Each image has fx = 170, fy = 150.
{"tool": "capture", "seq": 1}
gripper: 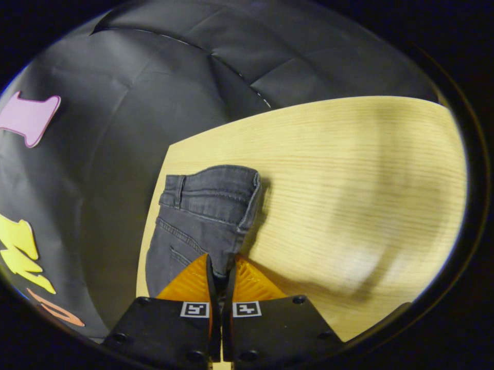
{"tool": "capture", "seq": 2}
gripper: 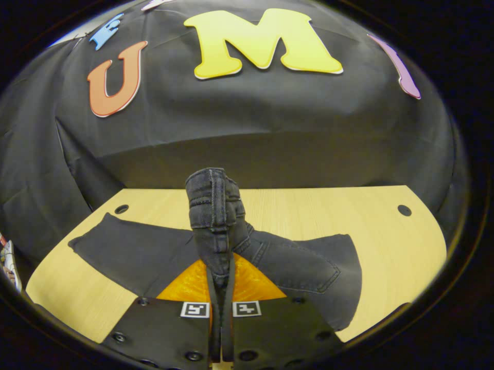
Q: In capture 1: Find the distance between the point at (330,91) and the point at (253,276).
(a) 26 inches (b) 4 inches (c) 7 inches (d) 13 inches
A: a
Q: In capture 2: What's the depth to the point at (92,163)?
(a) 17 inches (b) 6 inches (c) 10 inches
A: a
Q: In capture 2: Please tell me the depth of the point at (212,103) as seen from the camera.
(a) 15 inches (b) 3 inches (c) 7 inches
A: a
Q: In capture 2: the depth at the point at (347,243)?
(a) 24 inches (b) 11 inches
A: b
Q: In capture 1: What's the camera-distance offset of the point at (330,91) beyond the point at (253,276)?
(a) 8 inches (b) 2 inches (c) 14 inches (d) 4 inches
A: c
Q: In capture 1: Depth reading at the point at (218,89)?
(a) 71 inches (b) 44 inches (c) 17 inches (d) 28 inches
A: c
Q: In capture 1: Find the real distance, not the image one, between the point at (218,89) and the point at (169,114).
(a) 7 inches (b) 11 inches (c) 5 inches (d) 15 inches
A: a
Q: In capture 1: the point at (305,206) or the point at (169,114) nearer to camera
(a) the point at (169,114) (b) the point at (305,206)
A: b
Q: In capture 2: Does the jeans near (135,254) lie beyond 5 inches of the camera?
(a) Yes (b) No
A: a
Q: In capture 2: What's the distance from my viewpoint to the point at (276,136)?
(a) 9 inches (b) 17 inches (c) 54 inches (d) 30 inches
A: b
